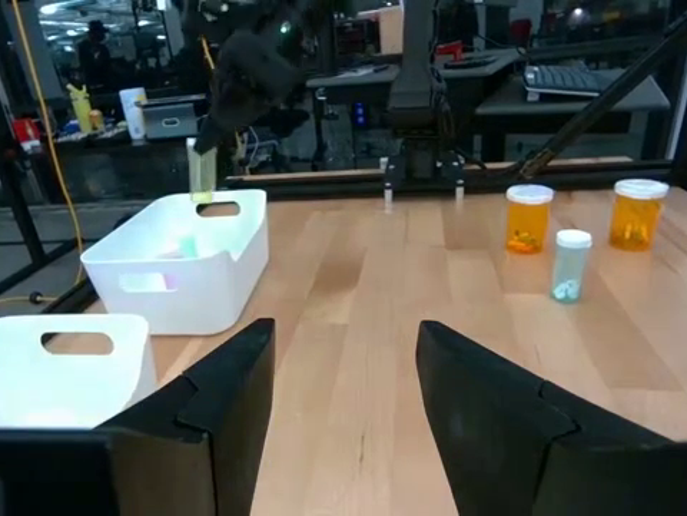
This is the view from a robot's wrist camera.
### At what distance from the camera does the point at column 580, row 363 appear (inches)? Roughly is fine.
14 in

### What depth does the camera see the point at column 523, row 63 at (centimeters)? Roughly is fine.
126 cm

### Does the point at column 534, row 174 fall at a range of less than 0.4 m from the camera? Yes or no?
no

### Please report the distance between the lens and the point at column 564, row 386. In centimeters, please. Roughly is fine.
34 cm

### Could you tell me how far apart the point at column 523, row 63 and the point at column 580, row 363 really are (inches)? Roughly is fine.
44 in

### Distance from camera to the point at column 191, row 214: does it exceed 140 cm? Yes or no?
no

